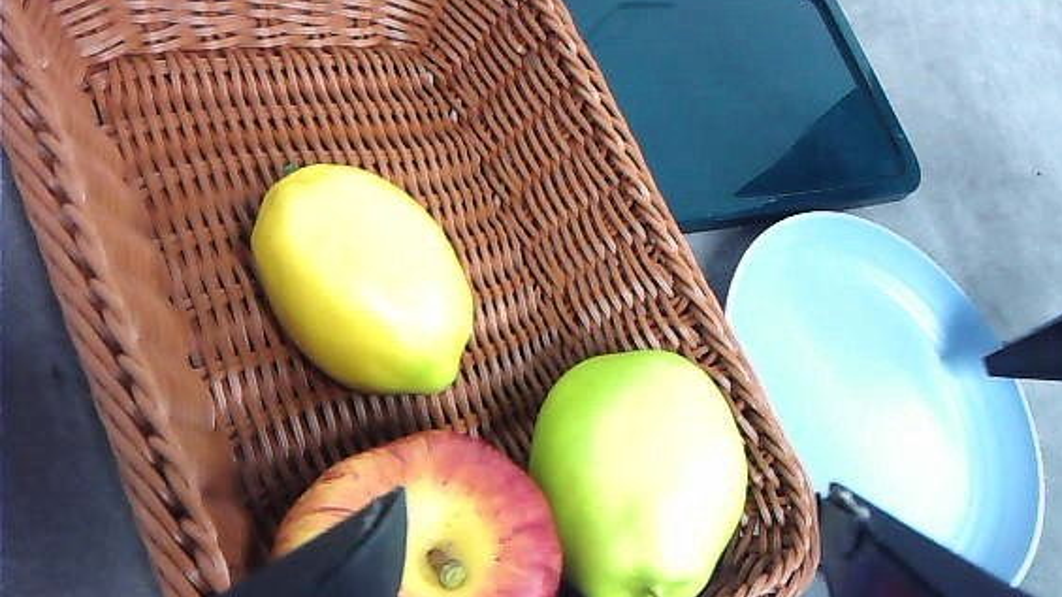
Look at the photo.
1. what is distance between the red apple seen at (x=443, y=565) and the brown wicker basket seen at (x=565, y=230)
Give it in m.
Close to 0.159 m.
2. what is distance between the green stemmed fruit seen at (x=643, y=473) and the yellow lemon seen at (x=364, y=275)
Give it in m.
Close to 0.100 m.
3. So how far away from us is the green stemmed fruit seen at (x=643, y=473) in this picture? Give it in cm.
Looks like 24.7 cm.
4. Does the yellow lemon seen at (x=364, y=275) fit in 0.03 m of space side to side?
No.
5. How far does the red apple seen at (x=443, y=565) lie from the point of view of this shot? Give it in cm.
Around 21.3 cm.
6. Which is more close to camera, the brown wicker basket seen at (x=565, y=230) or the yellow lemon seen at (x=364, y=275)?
The yellow lemon is in front.
